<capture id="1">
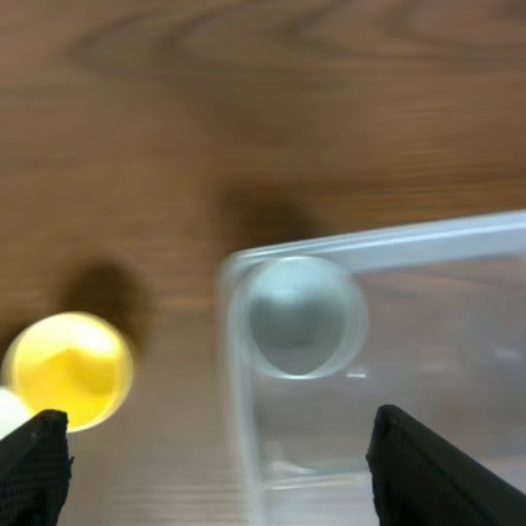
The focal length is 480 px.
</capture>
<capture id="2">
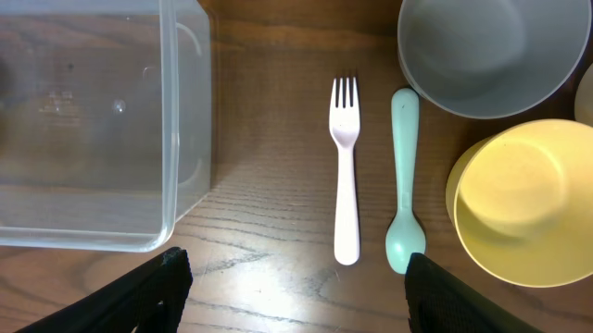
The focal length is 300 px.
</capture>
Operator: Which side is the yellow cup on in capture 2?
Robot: right
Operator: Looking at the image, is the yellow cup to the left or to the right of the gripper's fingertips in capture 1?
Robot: left
